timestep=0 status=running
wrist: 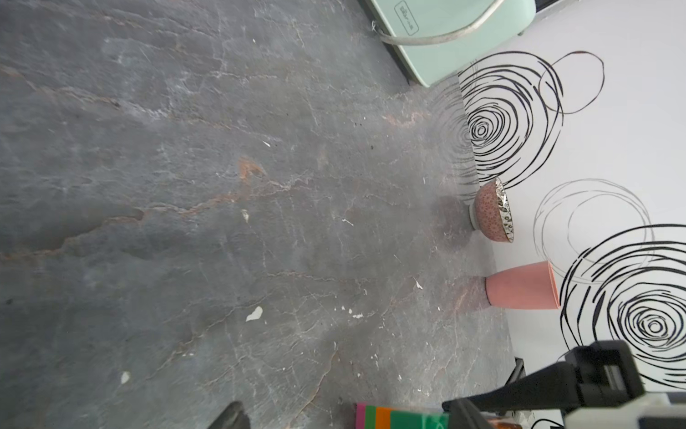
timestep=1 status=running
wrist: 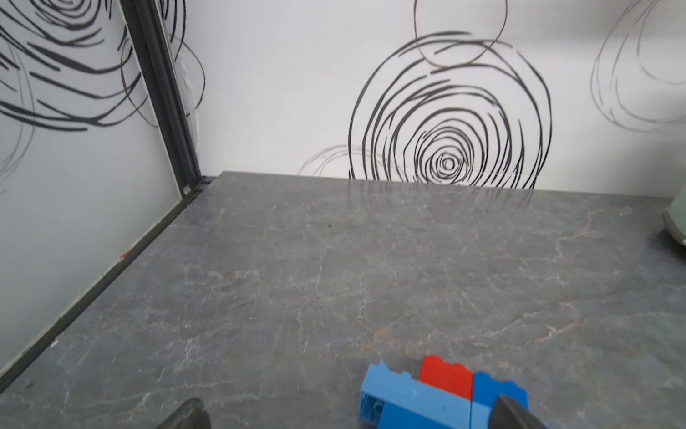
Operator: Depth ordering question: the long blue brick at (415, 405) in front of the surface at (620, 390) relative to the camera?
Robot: yes
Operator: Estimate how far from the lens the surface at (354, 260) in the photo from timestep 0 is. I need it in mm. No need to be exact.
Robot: 257
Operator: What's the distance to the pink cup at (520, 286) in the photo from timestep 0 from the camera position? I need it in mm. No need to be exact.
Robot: 515
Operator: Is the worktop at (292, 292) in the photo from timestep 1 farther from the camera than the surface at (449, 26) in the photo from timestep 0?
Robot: no
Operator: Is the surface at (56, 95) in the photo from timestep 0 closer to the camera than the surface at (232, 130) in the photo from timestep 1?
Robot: yes
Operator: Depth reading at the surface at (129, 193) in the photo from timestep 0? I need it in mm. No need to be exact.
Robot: 136
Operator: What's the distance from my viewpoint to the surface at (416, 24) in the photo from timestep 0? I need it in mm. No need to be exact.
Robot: 377
